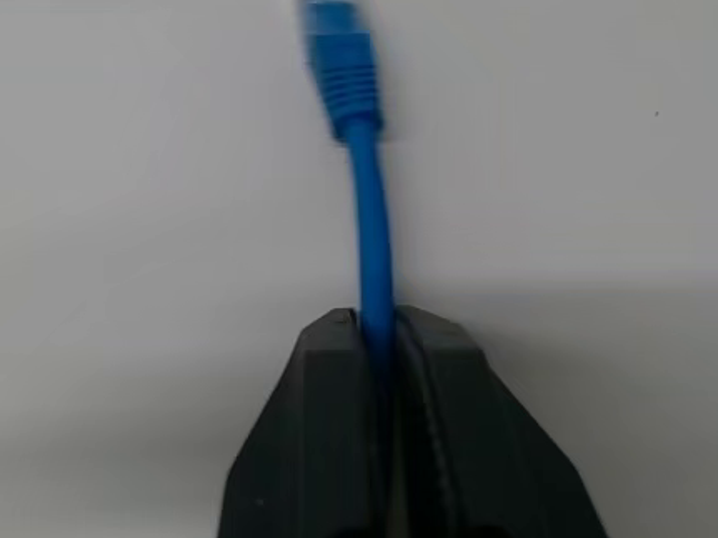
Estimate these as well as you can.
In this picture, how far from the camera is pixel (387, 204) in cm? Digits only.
10.6
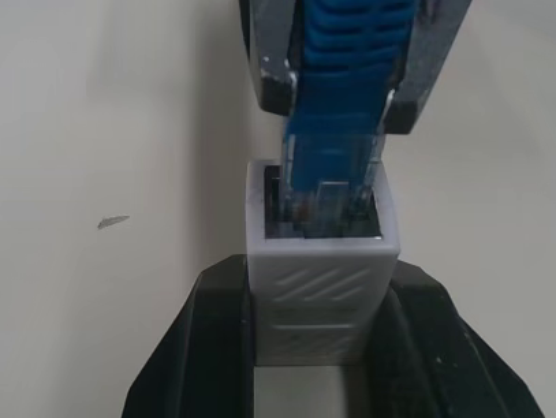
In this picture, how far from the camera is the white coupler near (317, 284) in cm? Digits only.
7.5
